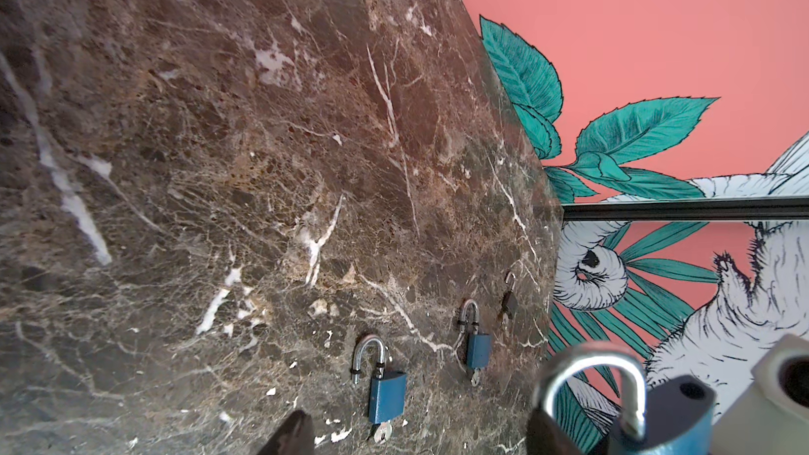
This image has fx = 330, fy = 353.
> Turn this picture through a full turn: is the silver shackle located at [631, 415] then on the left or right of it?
Right
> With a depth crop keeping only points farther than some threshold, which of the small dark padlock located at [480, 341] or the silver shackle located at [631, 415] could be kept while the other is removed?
The small dark padlock
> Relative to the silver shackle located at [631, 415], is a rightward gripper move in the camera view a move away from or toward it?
Toward
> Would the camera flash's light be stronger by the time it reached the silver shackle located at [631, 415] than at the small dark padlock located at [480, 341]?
Yes
